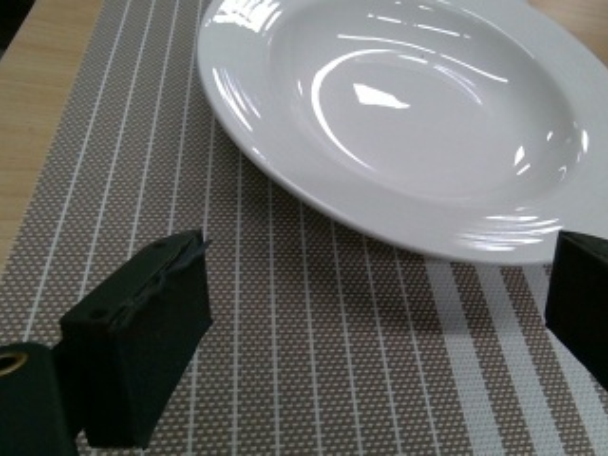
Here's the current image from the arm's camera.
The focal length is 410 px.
Measured from the camera, the closer of pixel (x=601, y=179) and the white deep plate at (x=424, y=114) is pixel (x=601, y=179).
The white deep plate at (x=424, y=114) and the striped grey placemat at (x=320, y=323) sit about thirteen centimetres from each other.
As the crow flies, pixel (x=308, y=217) to pixel (x=508, y=354) is ten centimetres.
